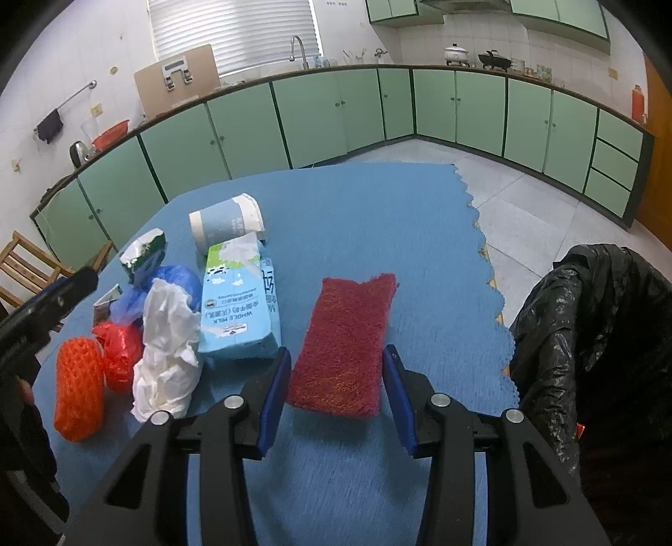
Prompt: how far away is the spot at pixel (266, 268) from the spot at pixel (382, 95)
In cm, please. Format: JSON
Response: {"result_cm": 225.5}

Prompt: I'd like the distance from the camera to the spot at pixel (347, 182). In cm, please. Format: JSON
Response: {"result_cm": 33.7}

Prompt: Compute the depth of the spot at pixel (382, 95) in camera coordinates. In cm, please. Format: JSON
Response: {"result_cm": 173.2}

Prompt: Estimate the distance between the camera and the spot at pixel (178, 360). In cm, please. Format: JSON
Response: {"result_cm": 12.5}

